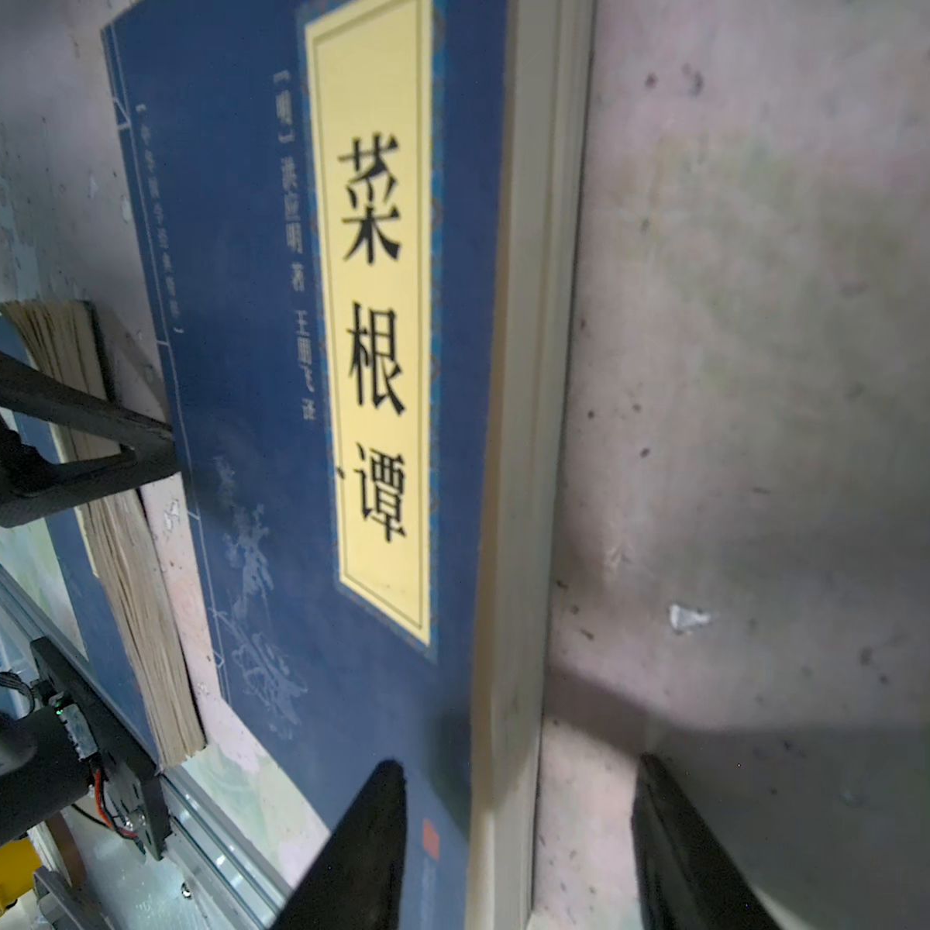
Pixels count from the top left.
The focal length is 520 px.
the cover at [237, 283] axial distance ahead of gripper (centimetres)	6.6
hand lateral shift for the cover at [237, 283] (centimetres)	left: 6.1
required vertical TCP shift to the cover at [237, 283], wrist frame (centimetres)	up: 7.2
